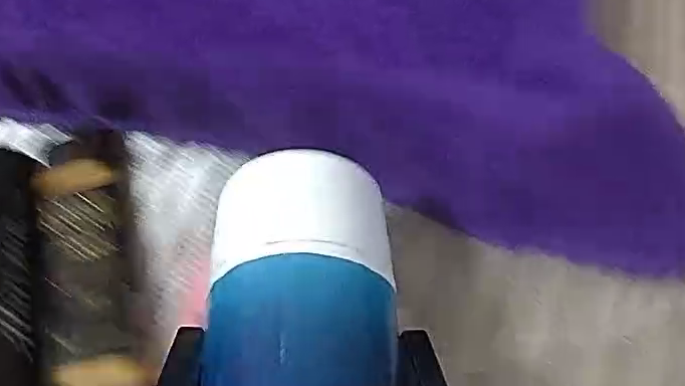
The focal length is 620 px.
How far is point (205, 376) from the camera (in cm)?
9.7
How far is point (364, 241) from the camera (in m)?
0.104
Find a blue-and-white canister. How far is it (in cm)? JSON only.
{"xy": [303, 360], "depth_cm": 9.1}
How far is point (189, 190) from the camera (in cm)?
16.4
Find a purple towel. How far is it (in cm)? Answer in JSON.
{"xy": [191, 6], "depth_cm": 19.5}
